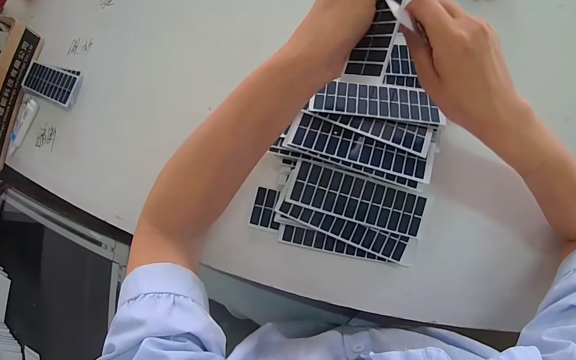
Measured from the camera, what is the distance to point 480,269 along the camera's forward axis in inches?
12.55

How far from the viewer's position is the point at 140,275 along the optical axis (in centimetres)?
25.2

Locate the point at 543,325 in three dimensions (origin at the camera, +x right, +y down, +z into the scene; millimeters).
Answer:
(195, 124, 200)

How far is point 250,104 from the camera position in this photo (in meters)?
0.25

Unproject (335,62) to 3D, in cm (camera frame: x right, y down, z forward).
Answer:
(3.4, -8.6, 24.3)

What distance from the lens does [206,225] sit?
29.5cm

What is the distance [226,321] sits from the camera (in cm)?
57.5

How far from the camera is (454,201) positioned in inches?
13.08

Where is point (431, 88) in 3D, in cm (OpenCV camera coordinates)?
(10.5, -6.6, 23.2)

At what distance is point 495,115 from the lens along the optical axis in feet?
0.72

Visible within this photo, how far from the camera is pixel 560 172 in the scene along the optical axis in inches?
8.72

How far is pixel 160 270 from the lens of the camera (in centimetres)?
25.5
